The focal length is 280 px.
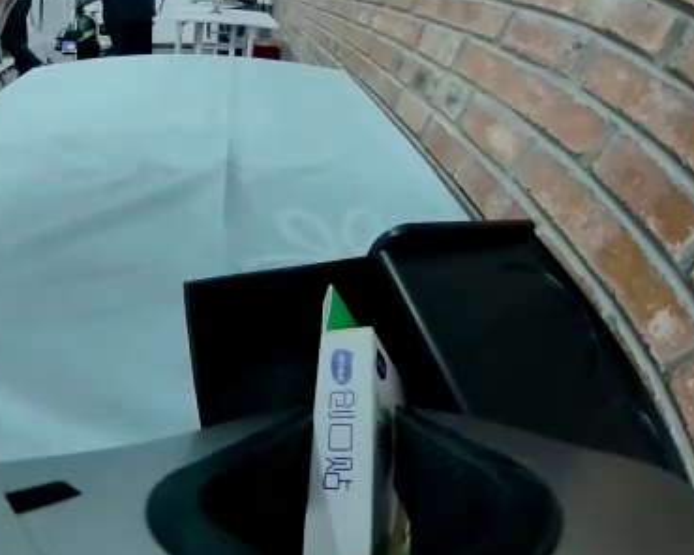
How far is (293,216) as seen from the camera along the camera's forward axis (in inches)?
9.39

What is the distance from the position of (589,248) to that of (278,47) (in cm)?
216.7

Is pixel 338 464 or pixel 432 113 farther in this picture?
pixel 432 113

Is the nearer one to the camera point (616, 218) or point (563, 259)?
point (616, 218)

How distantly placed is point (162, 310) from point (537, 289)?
233mm

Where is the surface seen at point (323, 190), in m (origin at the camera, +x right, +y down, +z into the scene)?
(-0.024, -0.087, 0.272)

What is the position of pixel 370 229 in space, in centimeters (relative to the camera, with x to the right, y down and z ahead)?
(2.1, -4.4, 25.3)

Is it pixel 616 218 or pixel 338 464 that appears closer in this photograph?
pixel 338 464

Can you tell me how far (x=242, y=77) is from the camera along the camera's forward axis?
0.437 metres

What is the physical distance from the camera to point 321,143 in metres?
0.333

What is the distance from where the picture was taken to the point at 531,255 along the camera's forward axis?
171 millimetres

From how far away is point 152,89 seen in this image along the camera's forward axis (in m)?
0.343

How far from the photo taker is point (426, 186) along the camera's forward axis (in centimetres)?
32.7

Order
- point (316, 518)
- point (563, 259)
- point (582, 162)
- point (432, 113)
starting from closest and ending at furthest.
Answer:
point (316, 518), point (582, 162), point (563, 259), point (432, 113)

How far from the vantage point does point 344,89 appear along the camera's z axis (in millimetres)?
507

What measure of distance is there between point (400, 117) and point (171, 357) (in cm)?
49.2

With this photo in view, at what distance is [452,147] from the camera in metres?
0.349

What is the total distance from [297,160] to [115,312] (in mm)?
229

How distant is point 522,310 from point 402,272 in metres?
0.073

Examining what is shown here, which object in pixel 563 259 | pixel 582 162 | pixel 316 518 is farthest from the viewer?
pixel 563 259

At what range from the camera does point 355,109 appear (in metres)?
0.437

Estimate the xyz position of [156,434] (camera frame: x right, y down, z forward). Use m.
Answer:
(-0.098, 0.081, 0.120)

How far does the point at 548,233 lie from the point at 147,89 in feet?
1.908
